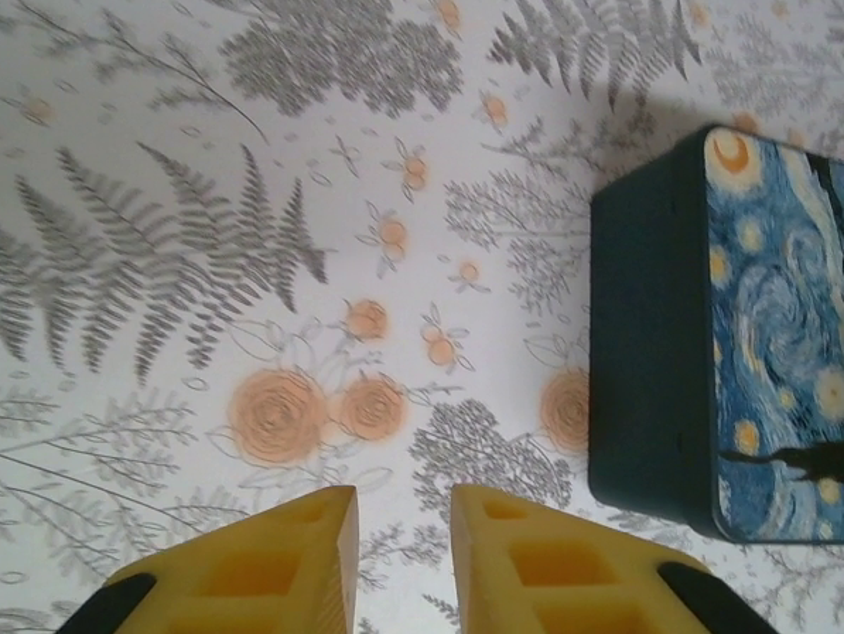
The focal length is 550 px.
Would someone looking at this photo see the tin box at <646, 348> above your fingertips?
yes
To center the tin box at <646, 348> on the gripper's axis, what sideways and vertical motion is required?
11.0 cm to the right, 5.3 cm down
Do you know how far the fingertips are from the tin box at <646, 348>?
18.9 cm
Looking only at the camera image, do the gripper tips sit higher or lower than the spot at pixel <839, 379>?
lower
